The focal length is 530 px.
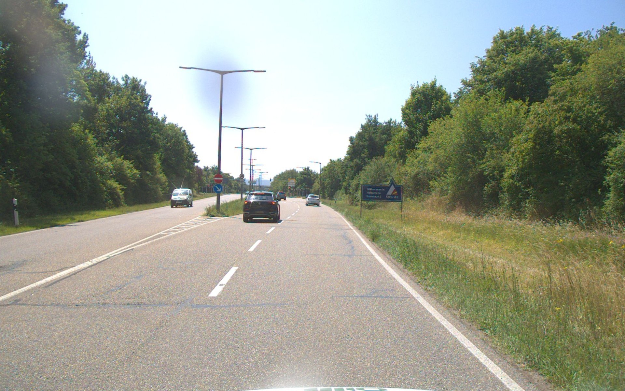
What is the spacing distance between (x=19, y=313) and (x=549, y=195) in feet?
79.6

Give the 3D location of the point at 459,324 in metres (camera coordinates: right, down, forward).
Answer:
(1.72, 1.53, 6.41)

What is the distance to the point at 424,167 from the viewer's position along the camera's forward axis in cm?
4460

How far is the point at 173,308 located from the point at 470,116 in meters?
30.1

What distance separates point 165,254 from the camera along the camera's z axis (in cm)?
1293

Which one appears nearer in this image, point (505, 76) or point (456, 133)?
point (456, 133)

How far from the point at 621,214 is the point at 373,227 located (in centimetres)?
999

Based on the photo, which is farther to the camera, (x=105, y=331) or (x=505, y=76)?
(x=505, y=76)

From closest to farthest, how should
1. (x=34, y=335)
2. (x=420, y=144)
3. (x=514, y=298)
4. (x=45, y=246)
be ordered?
(x=34, y=335) → (x=514, y=298) → (x=45, y=246) → (x=420, y=144)

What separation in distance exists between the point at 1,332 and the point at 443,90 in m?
52.4

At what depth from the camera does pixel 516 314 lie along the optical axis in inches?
250

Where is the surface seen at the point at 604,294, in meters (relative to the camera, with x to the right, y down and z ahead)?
(3.47, 1.18, 6.36)

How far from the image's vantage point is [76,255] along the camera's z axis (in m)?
12.8

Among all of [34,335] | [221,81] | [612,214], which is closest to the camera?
[34,335]

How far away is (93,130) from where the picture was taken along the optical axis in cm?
5323

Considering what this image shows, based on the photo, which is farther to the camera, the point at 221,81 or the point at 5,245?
the point at 221,81

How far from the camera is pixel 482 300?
7164 millimetres

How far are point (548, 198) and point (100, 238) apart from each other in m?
20.3

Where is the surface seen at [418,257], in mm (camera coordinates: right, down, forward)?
(2165, 1328, 11232)

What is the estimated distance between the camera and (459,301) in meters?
7.28

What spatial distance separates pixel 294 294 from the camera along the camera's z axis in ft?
26.0

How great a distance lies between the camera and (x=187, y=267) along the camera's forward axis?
10.7 metres

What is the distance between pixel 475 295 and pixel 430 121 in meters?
45.4
